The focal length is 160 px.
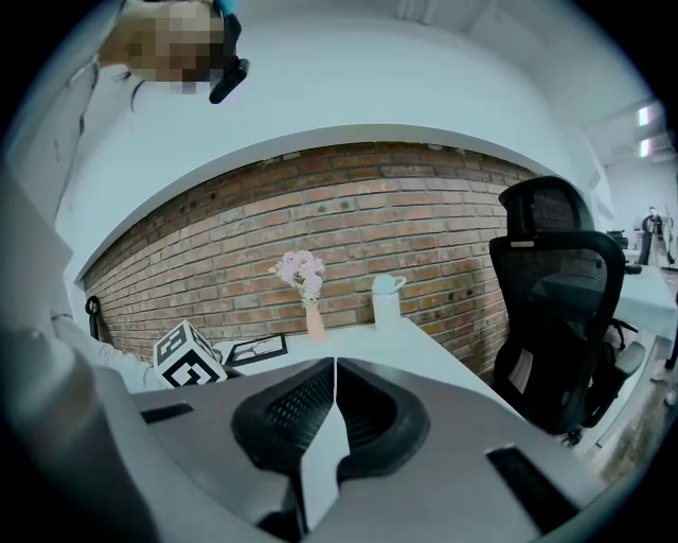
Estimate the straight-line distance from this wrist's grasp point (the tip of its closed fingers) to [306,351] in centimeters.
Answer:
40.1

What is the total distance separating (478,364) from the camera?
2.053 feet

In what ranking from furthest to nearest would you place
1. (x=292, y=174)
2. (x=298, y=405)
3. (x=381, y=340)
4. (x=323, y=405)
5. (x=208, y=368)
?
(x=292, y=174)
(x=381, y=340)
(x=208, y=368)
(x=323, y=405)
(x=298, y=405)

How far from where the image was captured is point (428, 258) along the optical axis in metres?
0.569

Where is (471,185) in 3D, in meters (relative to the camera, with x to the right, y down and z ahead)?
(0.604, -0.419, 0.540)

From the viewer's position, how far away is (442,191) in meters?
0.544

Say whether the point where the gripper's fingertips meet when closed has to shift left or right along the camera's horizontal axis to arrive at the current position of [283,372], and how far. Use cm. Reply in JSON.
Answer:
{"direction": "left", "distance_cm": 2.4}

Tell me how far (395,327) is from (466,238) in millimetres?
498

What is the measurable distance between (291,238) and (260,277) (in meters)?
0.190

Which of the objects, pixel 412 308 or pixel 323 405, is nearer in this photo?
pixel 323 405

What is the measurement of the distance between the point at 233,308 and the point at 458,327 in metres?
0.965

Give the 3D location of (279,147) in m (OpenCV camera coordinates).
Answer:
(-0.203, -0.439, 0.437)

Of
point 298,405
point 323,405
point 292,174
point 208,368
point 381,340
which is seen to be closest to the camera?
point 298,405

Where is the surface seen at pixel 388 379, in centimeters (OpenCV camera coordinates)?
(2.5, 5.1, 7.0)

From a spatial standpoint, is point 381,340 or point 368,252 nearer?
point 381,340

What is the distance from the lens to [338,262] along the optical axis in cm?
56.6

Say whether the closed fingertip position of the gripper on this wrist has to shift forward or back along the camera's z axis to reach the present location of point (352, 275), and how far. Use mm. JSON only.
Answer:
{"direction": "forward", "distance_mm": 463}

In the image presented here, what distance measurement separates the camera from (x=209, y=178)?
0.472 metres

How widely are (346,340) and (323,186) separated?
544mm

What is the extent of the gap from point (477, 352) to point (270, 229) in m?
1.111

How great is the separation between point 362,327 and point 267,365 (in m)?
0.343

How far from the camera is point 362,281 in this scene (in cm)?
57.3

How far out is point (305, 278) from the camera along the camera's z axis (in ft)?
1.285

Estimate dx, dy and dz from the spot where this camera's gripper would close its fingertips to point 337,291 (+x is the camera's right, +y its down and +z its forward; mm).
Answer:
(2, -3, 468)

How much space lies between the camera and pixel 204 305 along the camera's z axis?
570 mm

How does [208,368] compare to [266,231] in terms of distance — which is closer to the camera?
[208,368]

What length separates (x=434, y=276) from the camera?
57.6cm
